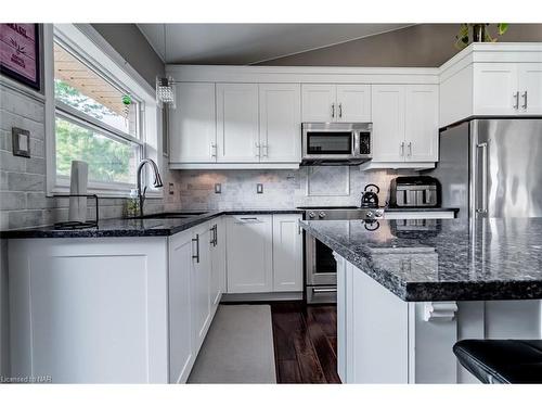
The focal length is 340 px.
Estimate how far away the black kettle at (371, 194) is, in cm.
367.2
